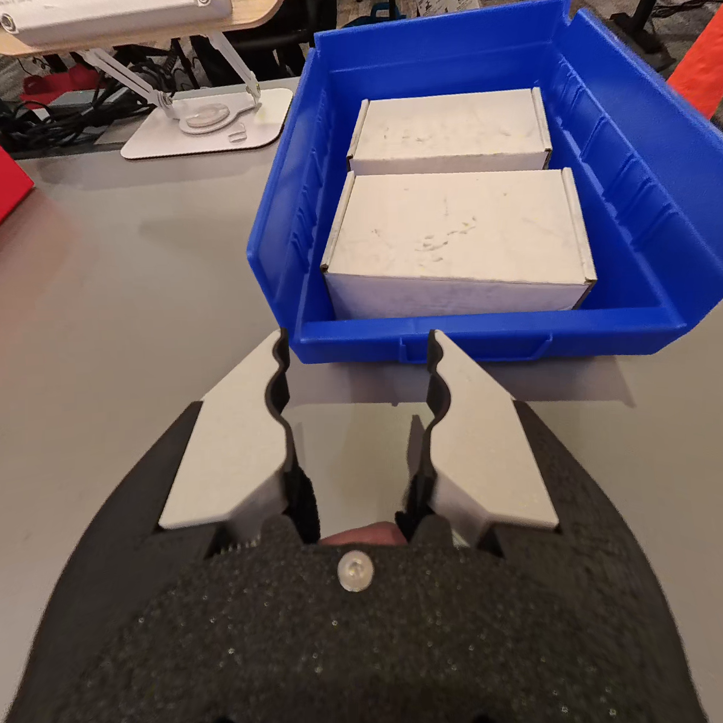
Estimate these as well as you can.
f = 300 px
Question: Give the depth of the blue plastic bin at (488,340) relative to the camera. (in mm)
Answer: Estimated at 161 mm.

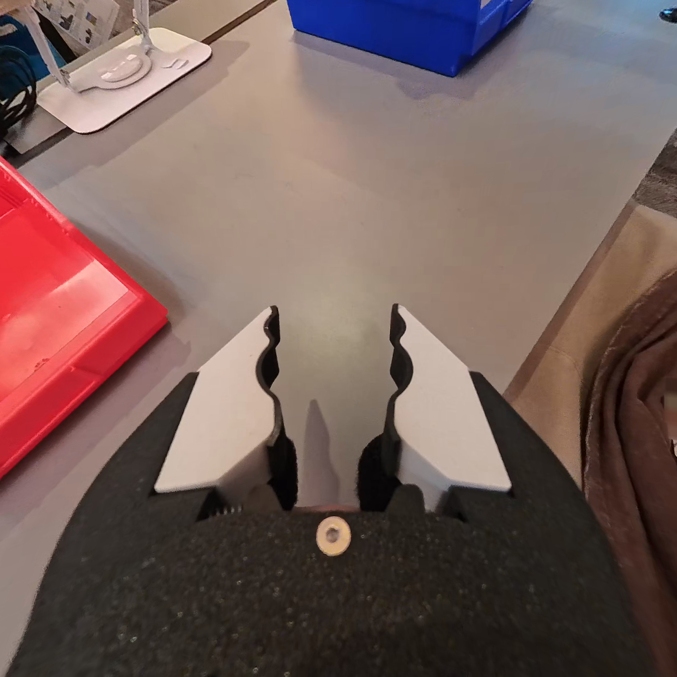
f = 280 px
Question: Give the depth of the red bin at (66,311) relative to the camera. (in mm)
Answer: Estimated at 254 mm.

